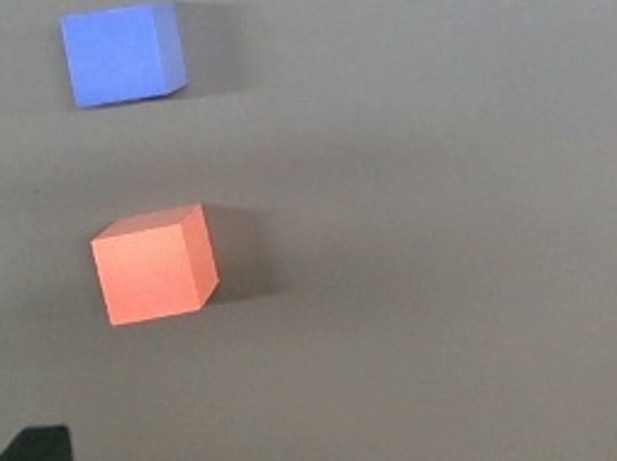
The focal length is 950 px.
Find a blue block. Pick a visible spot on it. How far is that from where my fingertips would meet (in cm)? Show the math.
Where the fingertips would meet: pixel (353, 437), depth ≈ 16.4 cm
Blue block: pixel (125, 52), depth ≈ 60.5 cm
Forward = object depth - fingertip depth = 60.5 - 16.4 = 44.1 cm
Right of the fingertips ≈ -17.6 cm
Down from the fingertips ≈ -8.6 cm
Distance = √(forward² + right² + down²) = √(44.1² + (-17.6)² + (-8.6)²) = 48.3 cm
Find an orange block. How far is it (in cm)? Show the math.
Pixel: (157, 271)
Edges: (101, 277), (210, 253)
Size in the image = √((210 - 101)² + (277 - 253)²) = 112 px
True size ≈ 7.4 cm
Distance from the camera = focal length · true size / size in the image = 950 · 7.4 / 112 = 62.8 cm
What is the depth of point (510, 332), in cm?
69.9
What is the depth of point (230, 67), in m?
0.673
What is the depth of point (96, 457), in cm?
71.5
